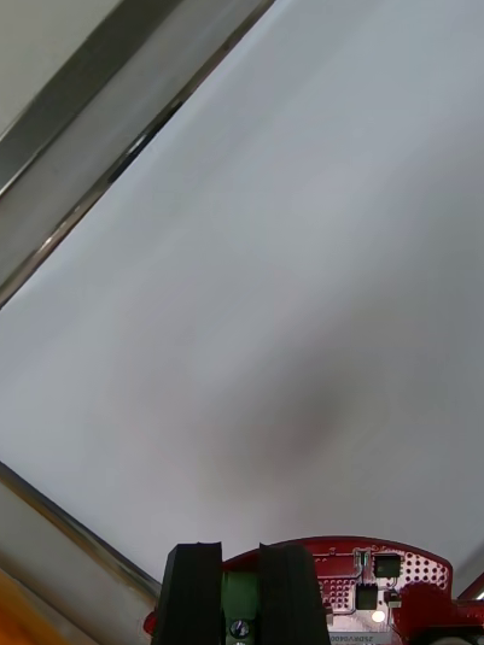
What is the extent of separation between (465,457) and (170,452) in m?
0.115

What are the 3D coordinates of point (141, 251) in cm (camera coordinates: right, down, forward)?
(-3.6, -2.5, 17.0)

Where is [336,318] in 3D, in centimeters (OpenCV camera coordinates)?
(3.5, -0.1, 17.6)

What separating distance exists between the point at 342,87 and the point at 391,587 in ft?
0.517

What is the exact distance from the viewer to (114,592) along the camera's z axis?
179 mm

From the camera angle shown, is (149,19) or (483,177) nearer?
(149,19)

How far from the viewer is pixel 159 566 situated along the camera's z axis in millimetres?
182

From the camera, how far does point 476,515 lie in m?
0.187

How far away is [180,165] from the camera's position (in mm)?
168

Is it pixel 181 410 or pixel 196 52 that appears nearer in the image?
pixel 196 52

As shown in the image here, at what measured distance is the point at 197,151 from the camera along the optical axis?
0.168m

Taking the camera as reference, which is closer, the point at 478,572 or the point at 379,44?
the point at 379,44

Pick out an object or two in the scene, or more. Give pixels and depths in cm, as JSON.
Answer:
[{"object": "round red circuit board", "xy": [362, 619], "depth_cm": 11.7}]

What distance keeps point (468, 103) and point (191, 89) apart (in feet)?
0.322

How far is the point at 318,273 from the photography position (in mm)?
173

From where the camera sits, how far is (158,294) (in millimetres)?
172

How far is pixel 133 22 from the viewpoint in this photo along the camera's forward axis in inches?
5.33
